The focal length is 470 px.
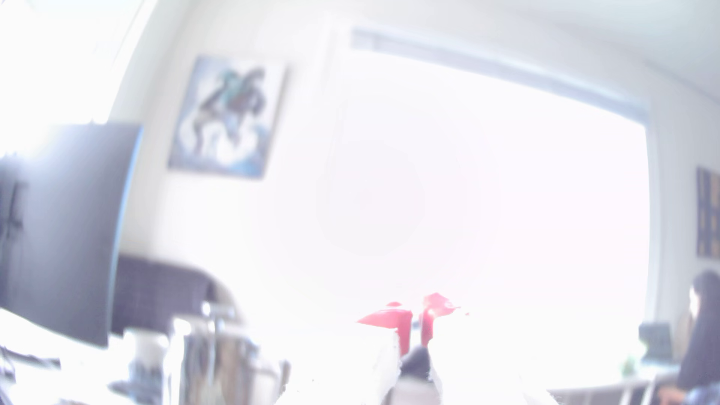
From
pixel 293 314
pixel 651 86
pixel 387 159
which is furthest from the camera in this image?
pixel 651 86

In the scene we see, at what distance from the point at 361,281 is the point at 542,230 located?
0.75m

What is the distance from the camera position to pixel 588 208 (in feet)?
6.00

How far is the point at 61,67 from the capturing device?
56.91 inches

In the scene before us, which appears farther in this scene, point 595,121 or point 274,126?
point 595,121

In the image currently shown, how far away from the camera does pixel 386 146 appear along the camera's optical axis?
180.8 centimetres

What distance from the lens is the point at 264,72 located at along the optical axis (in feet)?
5.98

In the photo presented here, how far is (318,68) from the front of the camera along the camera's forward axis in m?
1.85

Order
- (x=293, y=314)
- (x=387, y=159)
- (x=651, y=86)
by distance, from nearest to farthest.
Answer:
(x=293, y=314) < (x=387, y=159) < (x=651, y=86)

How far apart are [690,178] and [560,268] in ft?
3.35

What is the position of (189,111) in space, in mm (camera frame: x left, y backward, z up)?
(787, -1747, 421)

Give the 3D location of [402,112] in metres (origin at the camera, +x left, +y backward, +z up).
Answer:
(-0.096, -1.847, 0.403)

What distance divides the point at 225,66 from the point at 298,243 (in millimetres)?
834

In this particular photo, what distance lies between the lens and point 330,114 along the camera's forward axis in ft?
5.95

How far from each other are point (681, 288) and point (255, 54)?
227.3 centimetres

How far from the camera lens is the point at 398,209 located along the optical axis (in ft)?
5.75

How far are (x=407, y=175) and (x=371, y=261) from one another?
36.0 centimetres

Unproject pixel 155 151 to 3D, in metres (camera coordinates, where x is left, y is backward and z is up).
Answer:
(0.918, -1.692, 0.250)

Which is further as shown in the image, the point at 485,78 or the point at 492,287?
the point at 485,78

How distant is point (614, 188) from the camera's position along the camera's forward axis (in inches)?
73.45

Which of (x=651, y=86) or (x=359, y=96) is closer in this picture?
(x=359, y=96)

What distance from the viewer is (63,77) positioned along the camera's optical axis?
56.65 inches

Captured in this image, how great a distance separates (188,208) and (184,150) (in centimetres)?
23.9
